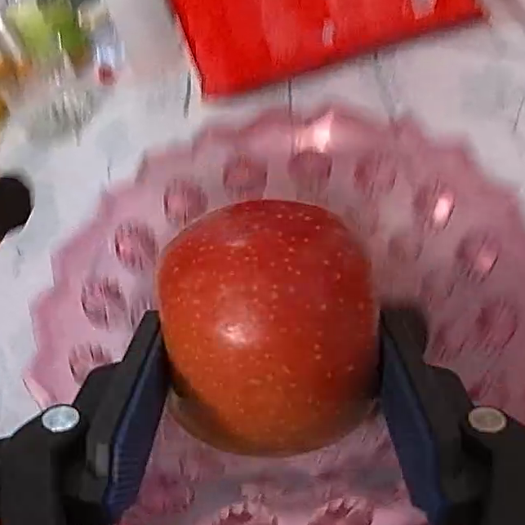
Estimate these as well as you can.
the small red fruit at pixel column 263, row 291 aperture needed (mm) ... 46
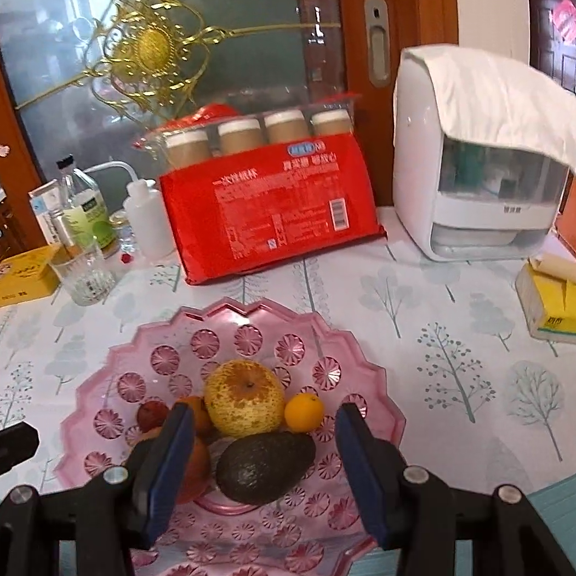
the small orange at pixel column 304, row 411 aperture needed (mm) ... 32
